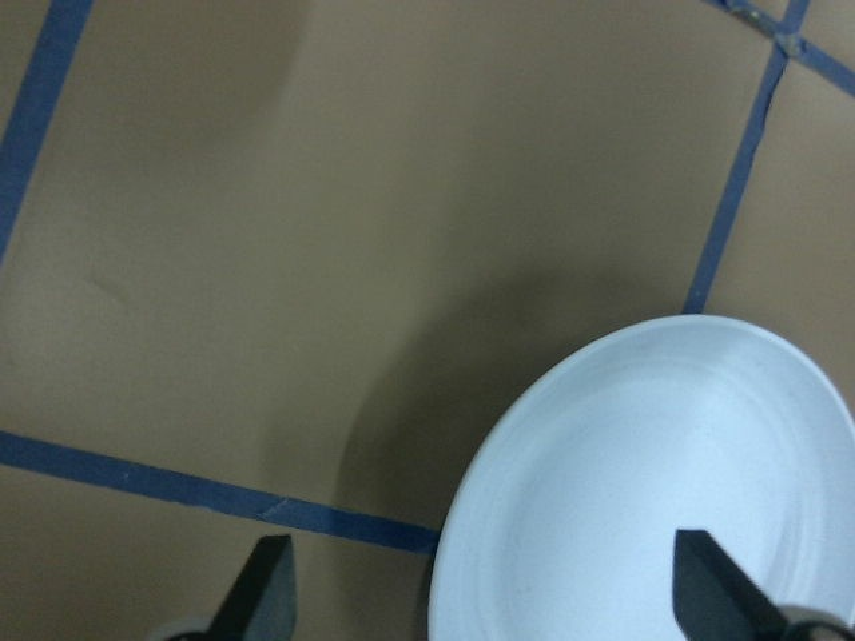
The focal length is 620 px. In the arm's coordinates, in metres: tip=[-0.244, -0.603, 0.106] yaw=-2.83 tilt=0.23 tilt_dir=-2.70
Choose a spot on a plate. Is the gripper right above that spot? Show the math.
Plate: at (655, 494)
Where the gripper would land: (406, 443)
Offset right in the image ≈ 0.112 m
Offset up in the image ≈ -0.030 m
Image right, in the arm's axes = (cos(yaw), sin(yaw)) = (cos(-2.83), sin(-2.83)) = (-0.952, -0.307)
Image up, in the arm's axes = (-sin(yaw), cos(yaw)) = (0.307, -0.952)
Move = offset right × image right + offset up × image up = 0.112 × (-0.952, -0.307) + (-0.030) × (0.307, -0.952) = (-0.116, -0.006) m
New position = tip + move = (-0.244, -0.603) + (-0.116, -0.006) = (-0.360, -0.609) m
Length of the move = √((-0.116)² + (-0.006)²) = 0.116 m
Lined up (within 0.02 m)? 0.116 ≥ 0.02, so no
